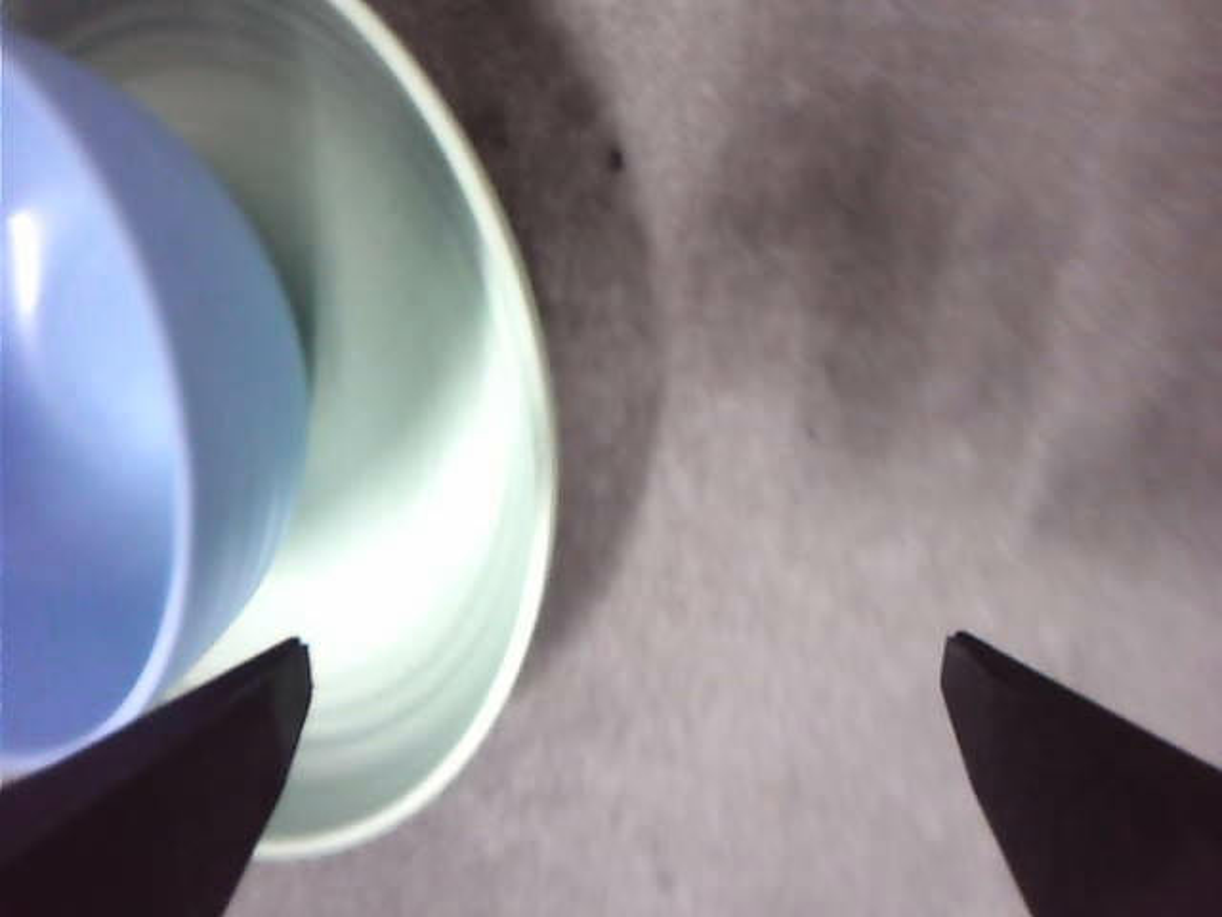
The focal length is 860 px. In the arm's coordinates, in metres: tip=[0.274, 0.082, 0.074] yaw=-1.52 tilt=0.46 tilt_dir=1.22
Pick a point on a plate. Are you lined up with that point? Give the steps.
Plate: pixel (459, 518)
Where the gripper would land: (734, 564)
Offset right in the picture ≈ -0.061 m
Offset up in the picture ≈ 0.002 m
Picture right, in the arm's axes = (cos(yaw), sin(yaw)) = (cos(-1.52), sin(-1.52)) = (0.051, -0.999)
Picture up, in the arm's axes = (-sin(yaw), cos(yaw)) = (0.999, 0.051)
Move = offset right * picture right + offset up * picture up = -0.061 * (0.051, -0.999) + 0.002 * (0.999, 0.051) = (-0.001, 0.061) m
Target = tip + move = (0.274, 0.082) + (-0.001, 0.061) = (0.273, 0.143) m
Distance to move = sqrt((-0.001)^2 + 0.061^2) = 0.061 m
Lined up (within 0.02 m)? 0.061 >= 0.02, so no
